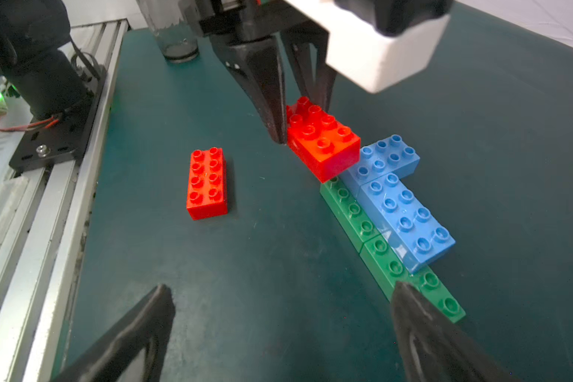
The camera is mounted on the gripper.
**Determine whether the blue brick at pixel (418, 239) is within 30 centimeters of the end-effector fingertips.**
yes

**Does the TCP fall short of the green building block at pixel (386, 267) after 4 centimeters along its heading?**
yes

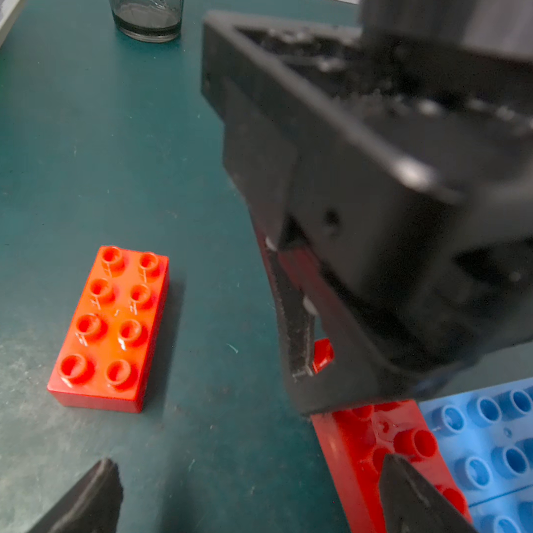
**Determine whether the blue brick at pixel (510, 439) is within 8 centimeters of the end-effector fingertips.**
no

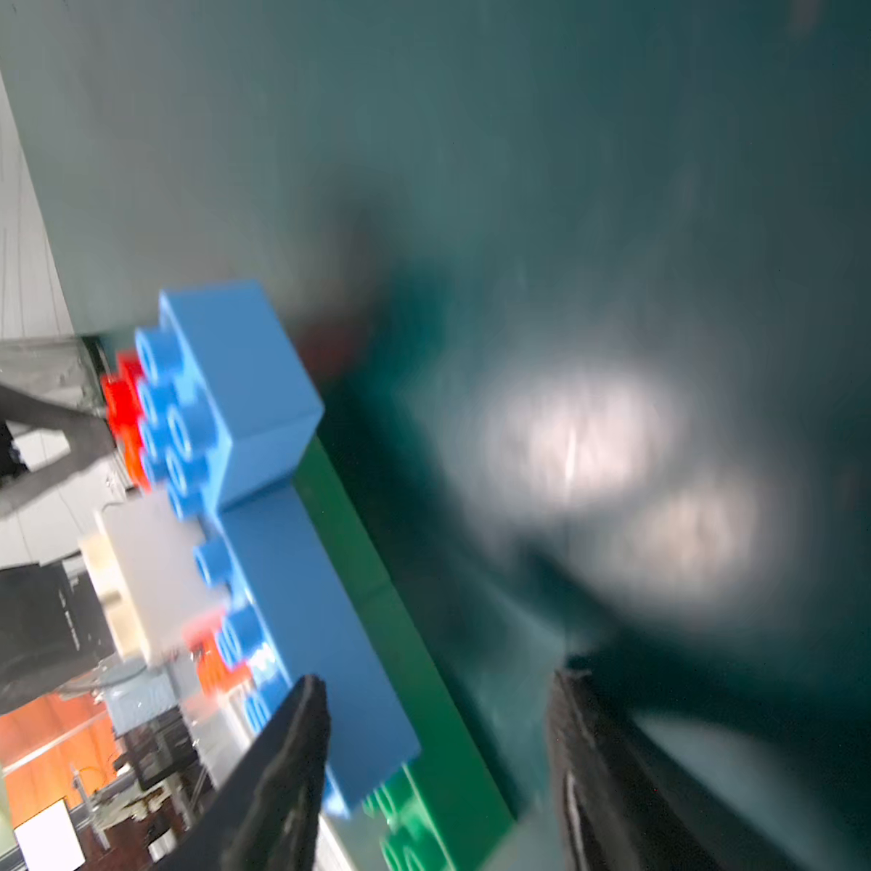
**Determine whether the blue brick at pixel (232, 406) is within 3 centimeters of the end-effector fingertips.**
no

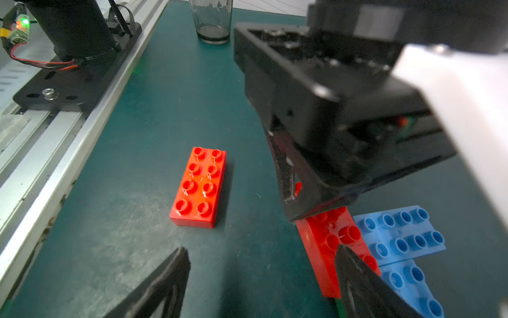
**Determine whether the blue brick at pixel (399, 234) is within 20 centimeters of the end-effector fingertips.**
yes

